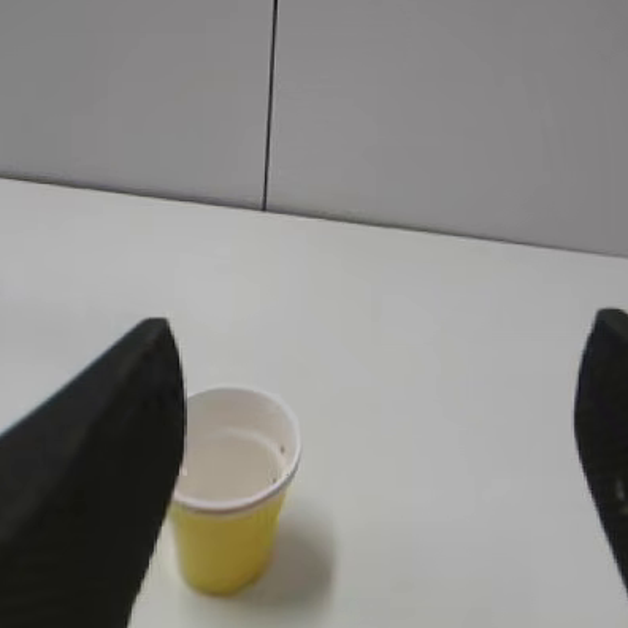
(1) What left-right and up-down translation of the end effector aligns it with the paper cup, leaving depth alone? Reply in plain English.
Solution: In the plane normal to the approach direction, the tool must move to align with the paper cup by 2.7 inches to the left and 7.6 inches down.
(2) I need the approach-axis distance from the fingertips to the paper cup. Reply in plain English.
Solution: To be level with the paper cup, the gripper must still advance 8.3 inches.
